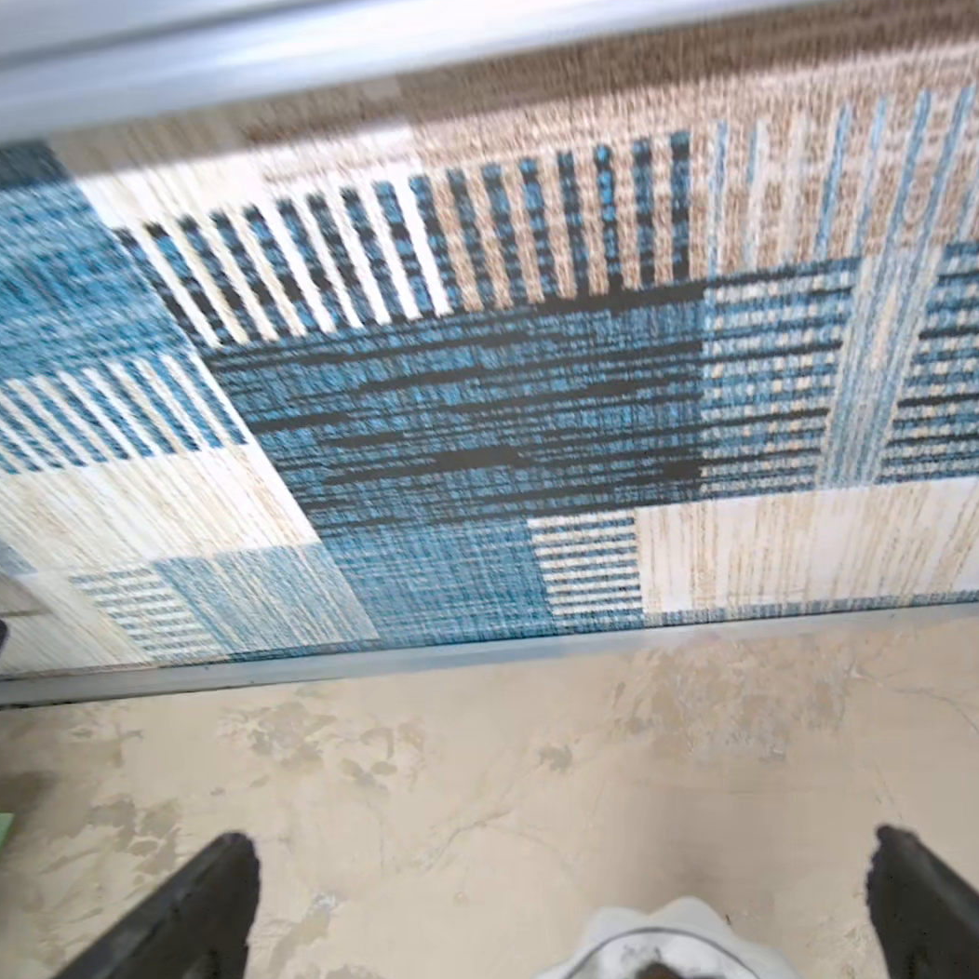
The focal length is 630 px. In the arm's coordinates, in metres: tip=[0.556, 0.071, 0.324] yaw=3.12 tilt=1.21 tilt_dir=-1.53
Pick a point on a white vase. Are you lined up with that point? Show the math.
White vase: pixel (657, 945)
Where the gripper would land if lowered straight down: (614, 971)
Offset right in the picture ≈ 0.011 m
Offset up in the picture ≈ 0.004 m
Picture right, in the arm's axes = (cos(yaw), sin(yaw)) = (cos(3.12), sin(3.12)) = (-1.000, 0.022)
Picture up, in the arm's axes = (-sin(yaw), cos(yaw)) = (-0.022, -1.000)
Move = offset right × picture right + offset up × picture up = 0.011 × (-1.000, 0.022) + 0.004 × (-0.022, -1.000) = (-0.011, -0.004) m
Target = tip + move = (0.556, 0.071) + (-0.011, -0.004) = (0.545, 0.067) m
Length of the move = √((-0.011)² + (-0.004)²) = 0.012 m
Lined up (within 0.02 m)? 0.012 < 0.02, so yes
